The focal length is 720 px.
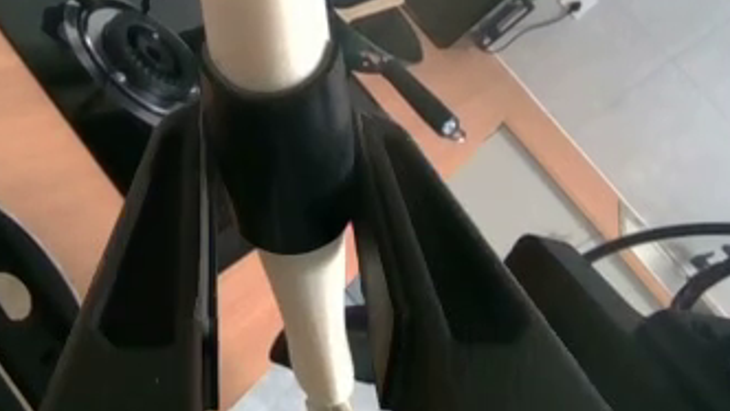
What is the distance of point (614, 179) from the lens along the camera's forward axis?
2.220m

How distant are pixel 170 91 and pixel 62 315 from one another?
50.1cm

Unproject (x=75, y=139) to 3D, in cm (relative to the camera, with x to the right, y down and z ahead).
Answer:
(-26.1, -5.9, 60.9)

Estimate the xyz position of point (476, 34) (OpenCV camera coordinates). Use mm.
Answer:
(270, -435, 1859)

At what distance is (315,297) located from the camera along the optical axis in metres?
0.124

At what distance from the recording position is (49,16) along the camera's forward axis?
26.17 inches

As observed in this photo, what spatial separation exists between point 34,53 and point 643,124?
1.894 meters

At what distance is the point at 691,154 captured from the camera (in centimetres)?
217.9

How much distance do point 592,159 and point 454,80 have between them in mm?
771

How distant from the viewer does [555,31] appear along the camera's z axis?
84.78 inches

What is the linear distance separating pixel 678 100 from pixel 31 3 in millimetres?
1900

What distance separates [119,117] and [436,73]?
92.7 cm

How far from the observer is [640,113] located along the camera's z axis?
7.124ft

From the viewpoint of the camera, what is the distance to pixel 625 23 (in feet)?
6.935

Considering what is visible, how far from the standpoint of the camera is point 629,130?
2188mm

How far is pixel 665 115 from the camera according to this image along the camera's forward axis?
216.2 cm

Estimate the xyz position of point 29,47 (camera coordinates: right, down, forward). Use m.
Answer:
(-0.315, -0.149, 0.623)

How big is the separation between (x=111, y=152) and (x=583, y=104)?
179.0 cm
